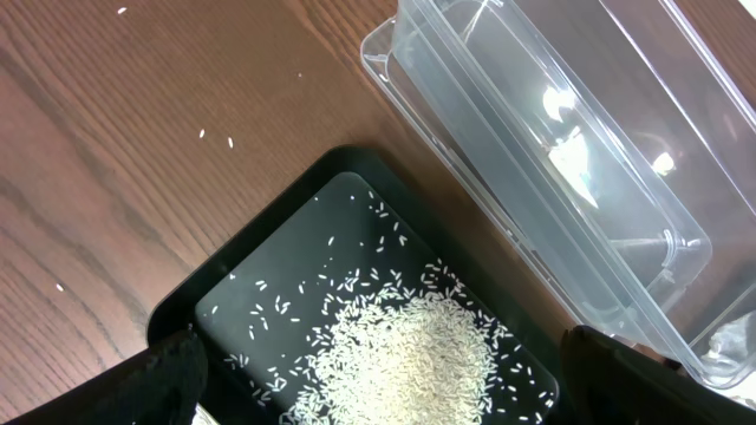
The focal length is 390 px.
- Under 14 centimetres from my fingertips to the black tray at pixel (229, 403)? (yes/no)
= no
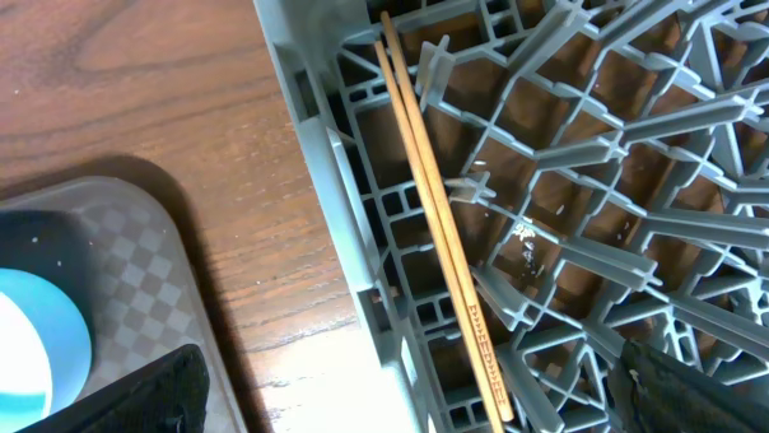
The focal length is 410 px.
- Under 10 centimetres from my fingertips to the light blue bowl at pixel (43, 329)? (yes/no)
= no
